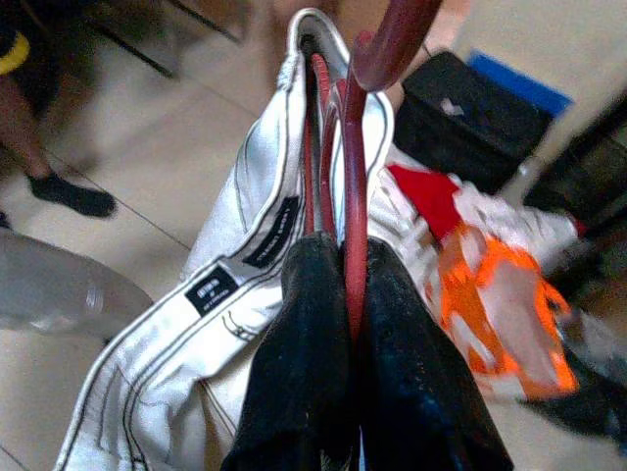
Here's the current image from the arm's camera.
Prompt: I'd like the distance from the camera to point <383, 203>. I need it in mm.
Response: The distance between the lens and point <383, 203> is 1178 mm.

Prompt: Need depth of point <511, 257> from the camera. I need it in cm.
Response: In camera coordinates, point <511, 257> has a depth of 86.0 cm.

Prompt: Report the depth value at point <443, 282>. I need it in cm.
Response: Relative to the camera, point <443, 282> sits at a depth of 87.9 cm.

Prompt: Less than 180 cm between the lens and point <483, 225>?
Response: Yep.

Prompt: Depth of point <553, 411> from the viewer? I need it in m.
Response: The z-distance from the camera to point <553, 411> is 0.916 m.

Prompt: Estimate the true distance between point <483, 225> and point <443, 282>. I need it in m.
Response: Point <443, 282> lies at a distance from point <483, 225> of about 0.347 m.

